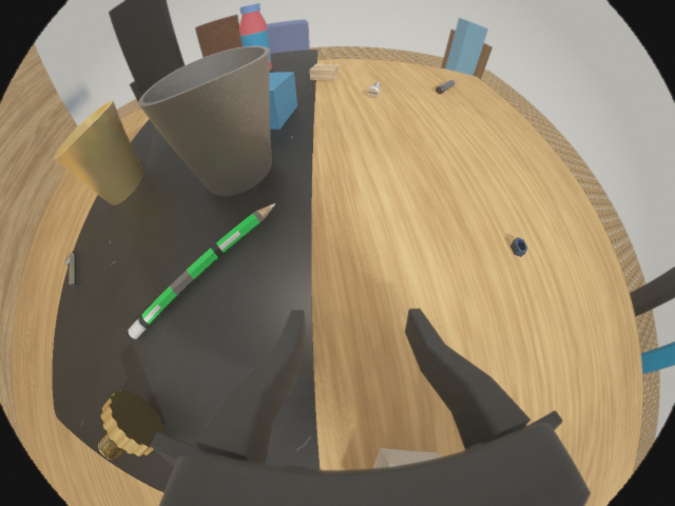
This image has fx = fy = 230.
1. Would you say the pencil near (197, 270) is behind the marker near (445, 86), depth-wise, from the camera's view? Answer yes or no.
No
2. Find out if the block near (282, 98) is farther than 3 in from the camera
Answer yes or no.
Yes
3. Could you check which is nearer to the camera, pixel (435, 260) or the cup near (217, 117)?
The cup near (217, 117)
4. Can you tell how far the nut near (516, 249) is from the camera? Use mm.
Approximately 137 mm
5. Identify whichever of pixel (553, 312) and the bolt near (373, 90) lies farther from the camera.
The bolt near (373, 90)
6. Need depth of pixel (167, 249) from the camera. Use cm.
Approximately 13.5 cm
